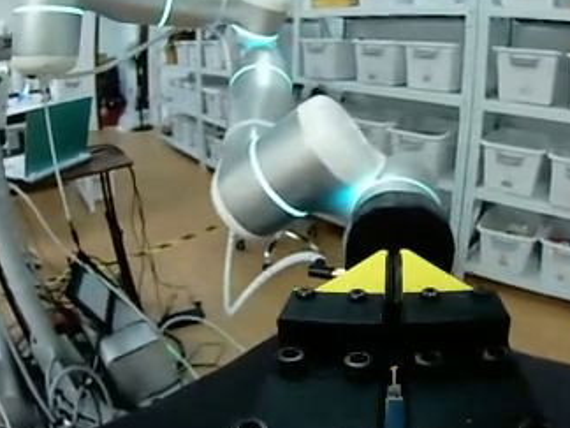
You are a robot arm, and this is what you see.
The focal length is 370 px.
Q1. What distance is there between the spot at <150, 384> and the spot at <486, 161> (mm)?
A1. 1609 mm

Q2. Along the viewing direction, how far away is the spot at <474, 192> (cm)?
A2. 154.9 cm

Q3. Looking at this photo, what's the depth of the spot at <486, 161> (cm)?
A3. 143.7 cm

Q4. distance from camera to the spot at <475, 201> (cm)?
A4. 160.7 cm

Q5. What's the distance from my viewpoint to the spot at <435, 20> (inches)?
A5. 69.3 in

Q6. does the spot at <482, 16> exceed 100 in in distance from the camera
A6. no

